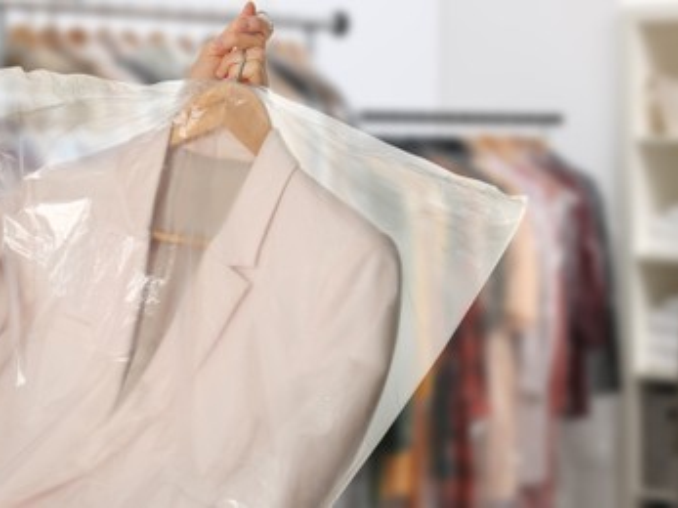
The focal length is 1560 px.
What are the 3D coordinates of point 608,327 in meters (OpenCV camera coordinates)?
(0.63, 0.17, 3.64)

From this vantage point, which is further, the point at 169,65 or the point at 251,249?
the point at 169,65

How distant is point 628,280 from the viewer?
3823 millimetres

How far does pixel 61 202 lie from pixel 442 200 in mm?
252

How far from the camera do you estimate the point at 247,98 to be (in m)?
1.05

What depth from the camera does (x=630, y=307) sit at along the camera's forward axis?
12.5 ft

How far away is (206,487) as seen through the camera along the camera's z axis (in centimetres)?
99

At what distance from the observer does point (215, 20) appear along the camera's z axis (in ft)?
10.0

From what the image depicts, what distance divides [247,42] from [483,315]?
2.27 m

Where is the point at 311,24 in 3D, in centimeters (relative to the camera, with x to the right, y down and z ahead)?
(-6, -48, 324)

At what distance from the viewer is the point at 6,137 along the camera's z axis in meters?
1.08

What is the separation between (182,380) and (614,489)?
318 cm

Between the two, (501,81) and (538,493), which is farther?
(501,81)

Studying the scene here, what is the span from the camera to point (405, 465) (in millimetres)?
3197

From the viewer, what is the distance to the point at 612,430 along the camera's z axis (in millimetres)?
4001

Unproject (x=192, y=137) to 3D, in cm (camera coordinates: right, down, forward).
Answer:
(-10, -8, 104)

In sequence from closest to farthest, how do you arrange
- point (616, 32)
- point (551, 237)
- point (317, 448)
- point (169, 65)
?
point (317, 448), point (169, 65), point (551, 237), point (616, 32)

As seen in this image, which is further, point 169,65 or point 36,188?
point 169,65

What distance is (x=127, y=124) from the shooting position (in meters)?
1.06

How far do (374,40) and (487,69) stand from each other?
53 centimetres

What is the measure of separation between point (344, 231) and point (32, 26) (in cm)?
196

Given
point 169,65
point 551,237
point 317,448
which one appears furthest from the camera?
point 551,237

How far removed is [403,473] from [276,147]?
7.34 ft
